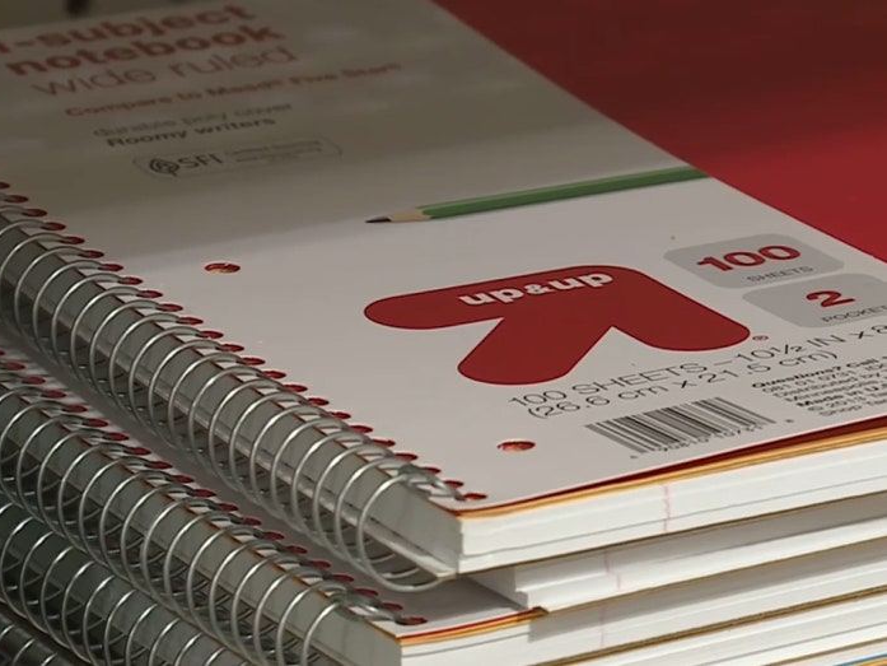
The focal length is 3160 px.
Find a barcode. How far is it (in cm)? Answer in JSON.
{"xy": [680, 425], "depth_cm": 68.7}
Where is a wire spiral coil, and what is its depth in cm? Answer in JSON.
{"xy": [94, 315], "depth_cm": 75.4}
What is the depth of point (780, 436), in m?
0.680
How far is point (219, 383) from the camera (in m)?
0.718
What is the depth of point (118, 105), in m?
0.890
